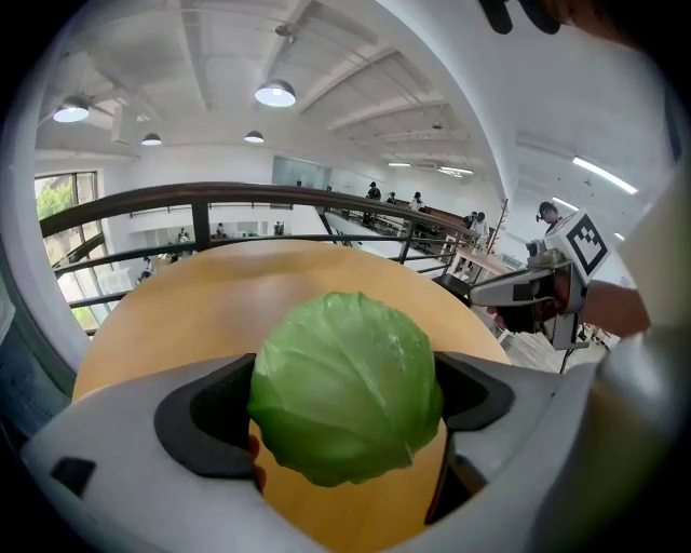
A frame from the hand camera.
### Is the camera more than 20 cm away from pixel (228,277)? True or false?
true

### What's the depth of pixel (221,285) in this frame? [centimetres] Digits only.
35

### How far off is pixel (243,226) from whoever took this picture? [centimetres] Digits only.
522

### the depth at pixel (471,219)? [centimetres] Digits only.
468

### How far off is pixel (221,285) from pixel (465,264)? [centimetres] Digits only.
313

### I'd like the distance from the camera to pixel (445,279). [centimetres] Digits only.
163

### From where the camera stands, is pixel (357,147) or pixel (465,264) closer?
pixel (465,264)

